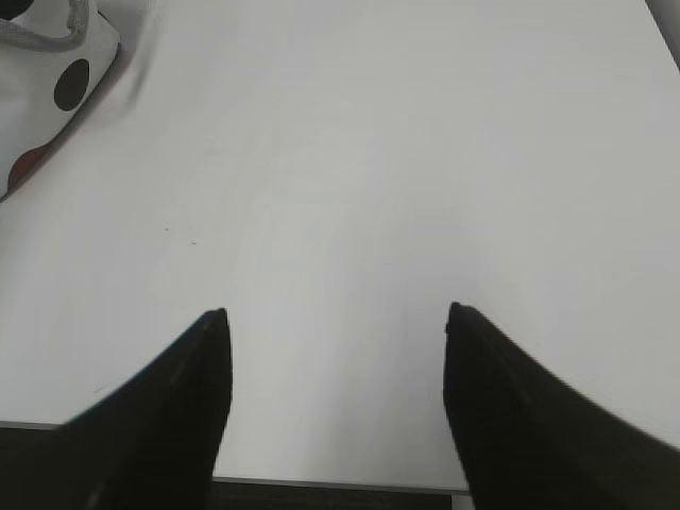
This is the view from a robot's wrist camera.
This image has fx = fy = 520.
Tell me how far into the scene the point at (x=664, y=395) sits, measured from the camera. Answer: about 12.8 in
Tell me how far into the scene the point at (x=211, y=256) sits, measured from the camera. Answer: about 15.5 in
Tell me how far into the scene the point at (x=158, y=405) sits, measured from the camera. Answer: about 3.1 in
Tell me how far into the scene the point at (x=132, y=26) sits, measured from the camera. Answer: about 22.0 in
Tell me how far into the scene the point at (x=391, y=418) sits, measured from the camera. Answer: about 12.7 in
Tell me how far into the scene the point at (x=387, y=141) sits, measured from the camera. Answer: about 17.8 in
